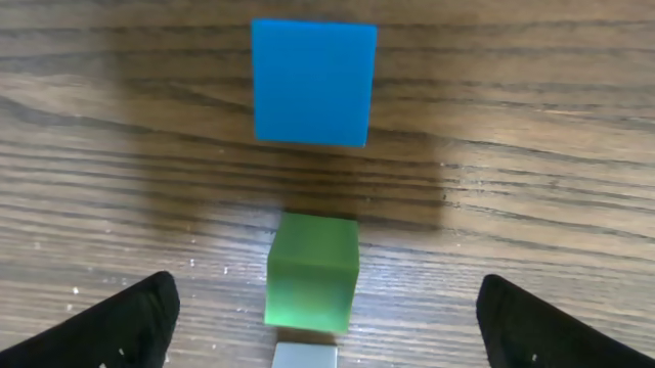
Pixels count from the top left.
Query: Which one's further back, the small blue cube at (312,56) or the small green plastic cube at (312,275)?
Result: small green plastic cube
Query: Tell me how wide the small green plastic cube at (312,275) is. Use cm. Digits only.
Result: 2.5
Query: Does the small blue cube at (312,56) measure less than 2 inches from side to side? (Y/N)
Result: Y
